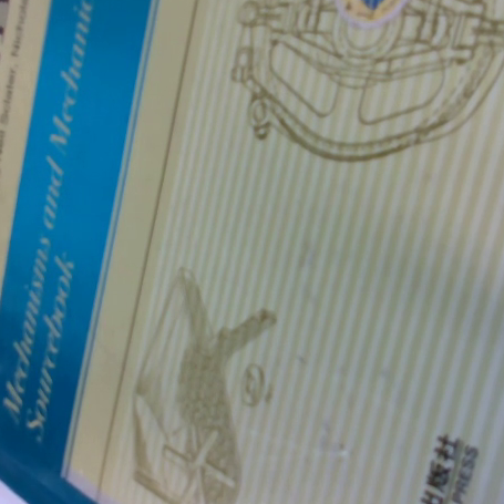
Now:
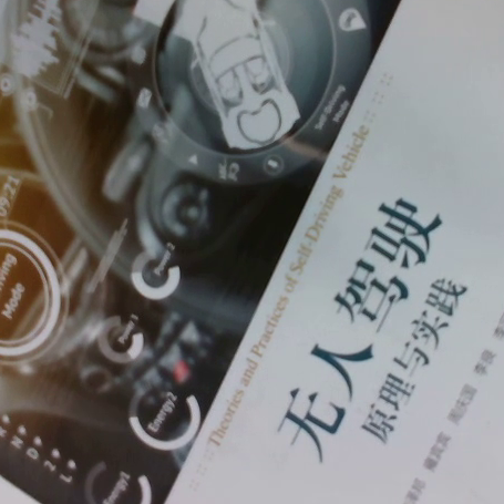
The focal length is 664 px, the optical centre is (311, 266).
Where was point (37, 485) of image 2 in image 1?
out of view
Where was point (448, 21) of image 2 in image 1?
out of view
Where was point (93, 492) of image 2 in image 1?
out of view
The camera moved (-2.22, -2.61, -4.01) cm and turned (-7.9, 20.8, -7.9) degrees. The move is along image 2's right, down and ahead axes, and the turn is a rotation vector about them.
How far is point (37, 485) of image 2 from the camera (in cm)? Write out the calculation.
Match in image 1: out of view, so can't triangulate
Depth by eye ≈ 20.2 cm
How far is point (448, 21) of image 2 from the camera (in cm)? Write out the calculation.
Match in image 1: out of view, so can't triangulate
Depth by eye ≈ 16.7 cm
